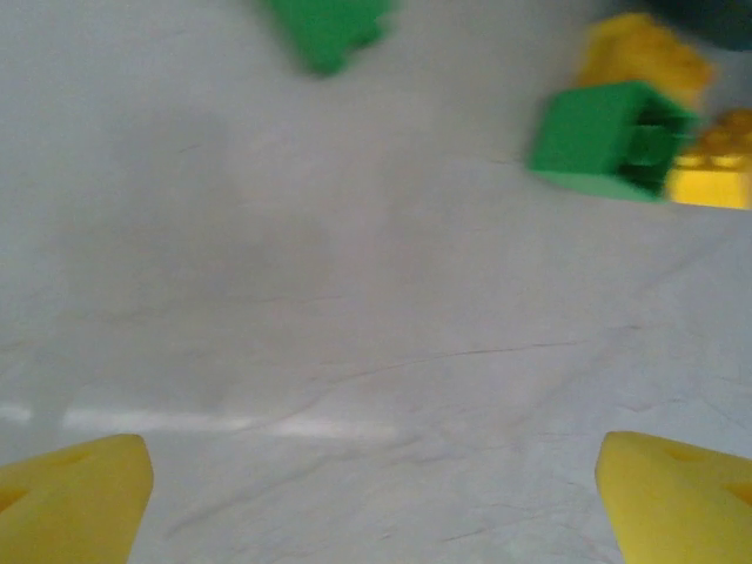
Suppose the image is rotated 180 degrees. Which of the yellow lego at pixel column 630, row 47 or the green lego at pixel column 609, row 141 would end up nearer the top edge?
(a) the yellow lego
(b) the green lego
b
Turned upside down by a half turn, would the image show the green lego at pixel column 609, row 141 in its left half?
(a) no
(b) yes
b
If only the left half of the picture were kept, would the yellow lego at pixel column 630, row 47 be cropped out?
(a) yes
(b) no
a
